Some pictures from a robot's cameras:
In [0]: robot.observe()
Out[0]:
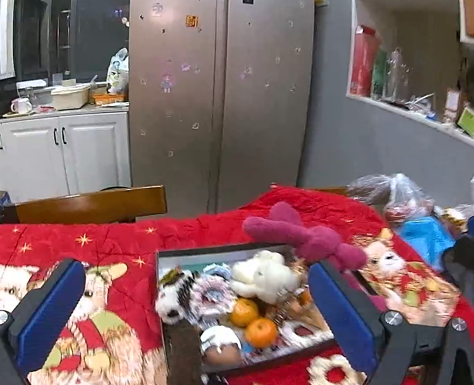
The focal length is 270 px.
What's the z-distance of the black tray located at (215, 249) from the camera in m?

Roughly 0.440 m.

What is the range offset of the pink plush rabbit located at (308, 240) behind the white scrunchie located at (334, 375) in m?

Approximately 0.127 m.

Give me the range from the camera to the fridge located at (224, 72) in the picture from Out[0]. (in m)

The depth is 1.167 m.

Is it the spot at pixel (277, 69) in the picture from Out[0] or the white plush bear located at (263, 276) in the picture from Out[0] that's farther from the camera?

The spot at pixel (277, 69) in the picture from Out[0] is farther.

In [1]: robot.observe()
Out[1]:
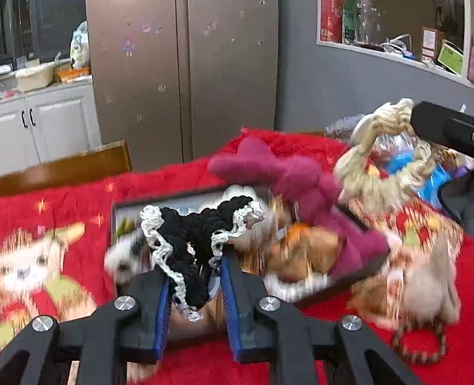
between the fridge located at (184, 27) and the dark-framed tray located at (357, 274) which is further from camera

I'd go with the fridge.

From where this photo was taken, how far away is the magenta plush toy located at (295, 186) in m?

Looks like 0.344 m.

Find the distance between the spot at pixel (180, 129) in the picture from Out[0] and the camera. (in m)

1.237 m or so.

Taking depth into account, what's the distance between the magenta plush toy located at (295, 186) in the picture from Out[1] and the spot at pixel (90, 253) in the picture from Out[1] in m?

Close to 0.283 m.

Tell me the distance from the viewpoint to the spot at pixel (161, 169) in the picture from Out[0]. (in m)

It's about 1.300 m away.

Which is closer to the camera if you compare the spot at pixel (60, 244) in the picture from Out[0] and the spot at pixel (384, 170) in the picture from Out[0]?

The spot at pixel (60, 244) in the picture from Out[0] is closer.

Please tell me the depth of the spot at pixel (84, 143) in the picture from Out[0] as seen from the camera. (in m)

About 1.478 m.

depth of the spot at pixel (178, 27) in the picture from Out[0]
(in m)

Looks like 1.009 m.

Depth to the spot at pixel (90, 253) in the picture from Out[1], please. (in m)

Close to 0.317 m.

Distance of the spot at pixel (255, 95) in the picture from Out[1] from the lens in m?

Roughly 1.321 m.

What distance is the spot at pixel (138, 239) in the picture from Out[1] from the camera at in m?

0.291 m.

